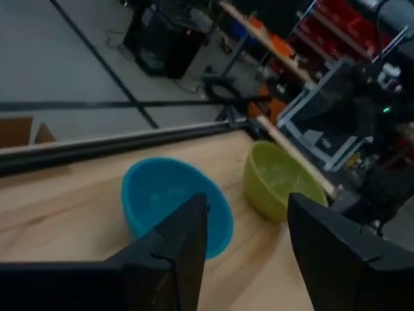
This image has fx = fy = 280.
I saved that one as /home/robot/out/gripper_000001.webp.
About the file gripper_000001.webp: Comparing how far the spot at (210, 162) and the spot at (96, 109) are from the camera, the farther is the spot at (96, 109).
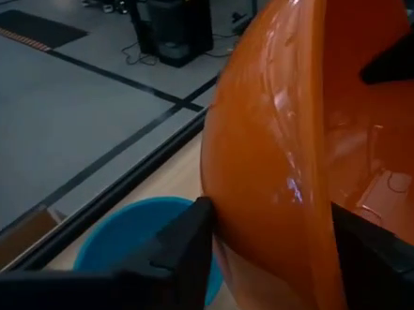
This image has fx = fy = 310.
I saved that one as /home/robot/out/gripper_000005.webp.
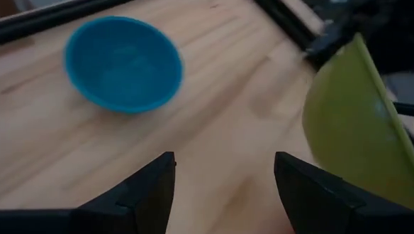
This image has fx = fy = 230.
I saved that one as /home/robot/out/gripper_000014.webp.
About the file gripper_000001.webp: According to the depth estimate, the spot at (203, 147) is 606 millimetres from the camera.
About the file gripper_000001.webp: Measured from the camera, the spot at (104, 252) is 332 millimetres away.
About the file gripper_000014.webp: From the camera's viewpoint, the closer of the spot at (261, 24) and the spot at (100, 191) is the spot at (100, 191).
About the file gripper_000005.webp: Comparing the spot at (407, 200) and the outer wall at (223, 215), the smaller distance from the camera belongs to the outer wall at (223, 215).
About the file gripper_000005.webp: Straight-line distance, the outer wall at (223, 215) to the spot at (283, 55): 51 millimetres.
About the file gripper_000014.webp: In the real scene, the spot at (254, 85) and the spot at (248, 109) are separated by 64 millimetres, point to point.
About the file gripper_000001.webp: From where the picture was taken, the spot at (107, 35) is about 2831 millimetres away.
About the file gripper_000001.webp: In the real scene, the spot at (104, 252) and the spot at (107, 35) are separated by 2944 millimetres, point to point.
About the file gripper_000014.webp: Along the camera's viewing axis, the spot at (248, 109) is 451 millimetres out.
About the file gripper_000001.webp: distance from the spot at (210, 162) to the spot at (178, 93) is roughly 2285 millimetres
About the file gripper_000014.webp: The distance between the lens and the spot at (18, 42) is 333 millimetres.
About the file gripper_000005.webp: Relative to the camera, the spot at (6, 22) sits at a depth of 3822 millimetres.
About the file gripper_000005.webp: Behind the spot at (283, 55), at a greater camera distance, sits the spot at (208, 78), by 2400 millimetres.
